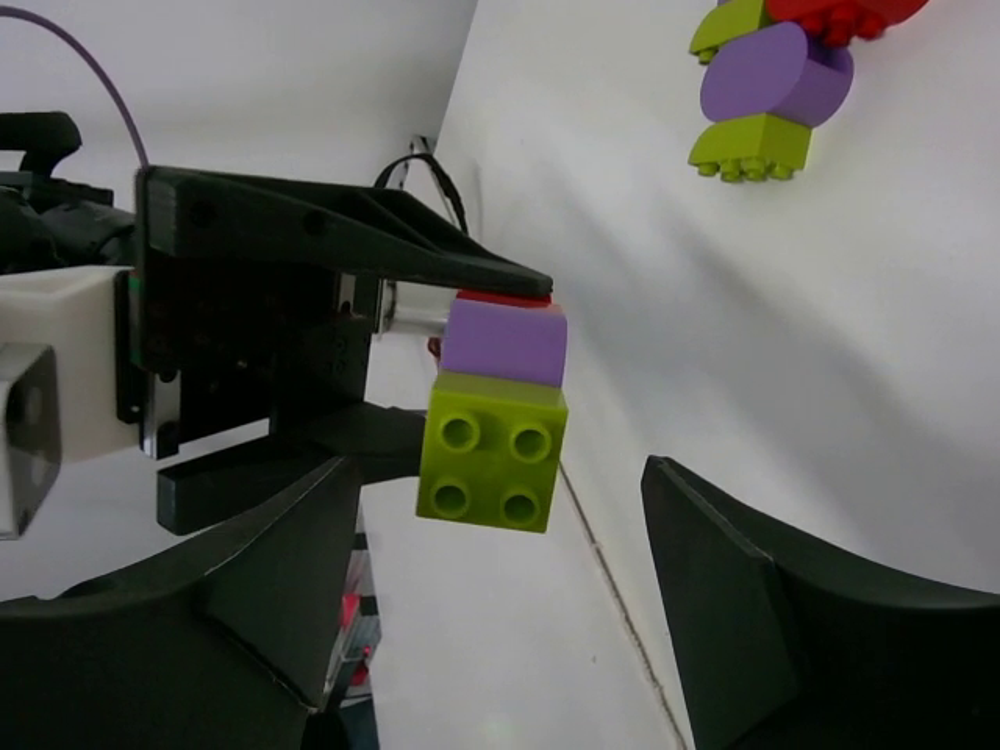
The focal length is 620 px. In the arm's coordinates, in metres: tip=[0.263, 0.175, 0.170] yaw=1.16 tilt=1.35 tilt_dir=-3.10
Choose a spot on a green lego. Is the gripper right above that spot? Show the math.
Green lego: pixel (494, 430)
Spot straight below the gripper: (930, 482)
Offset right in the picture: about 0.008 m, after correcting for the viewing angle (in raw pixels, the point is left of the landing spot)
Offset up in the picture: about 0.008 m
Picture right, in the arm's axes = (cos(yaw), sin(yaw)) = (cos(1.16), sin(1.16)) = (0.399, 0.917)
Picture up, in the arm's axes = (-sin(yaw), cos(yaw)) = (-0.917, 0.399)
Move = offset right * picture right + offset up * picture up = 0.008 * (0.399, 0.917) + 0.008 * (-0.917, 0.399) = (-0.004, 0.011) m
Target = tip + move = (0.263, 0.175) + (-0.004, 0.011) = (0.259, 0.186) m
Length of the move = sqrt((-0.004)^2 + 0.011^2) = 0.012 m
Lined up (within 0.02 m)? 0.012 < 0.02, so yes
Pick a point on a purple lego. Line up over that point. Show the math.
Purple lego: pixel (772, 71)
Spot straight below the gripper: (930, 482)
Offset right in the picture: about -0.021 m
Offset up in the picture: about 0.181 m
Picture right, in the arm's axes = (cos(yaw), sin(yaw)) = (cos(1.16), sin(1.16)) = (0.399, 0.917)
Picture up, in the arm's axes = (-sin(yaw), cos(yaw)) = (-0.917, 0.399)
Move = offset right * picture right + offset up * picture up = -0.021 * (0.399, 0.917) + 0.181 * (-0.917, 0.399) = (-0.174, 0.053) m
Target = tip + move = (0.263, 0.175) + (-0.174, 0.053) = (0.089, 0.228) m
Length of the move = sqrt((-0.174)^2 + 0.053^2) = 0.182 m
Lined up before moving (within 0.02 m)? 0.182 >= 0.02, so no
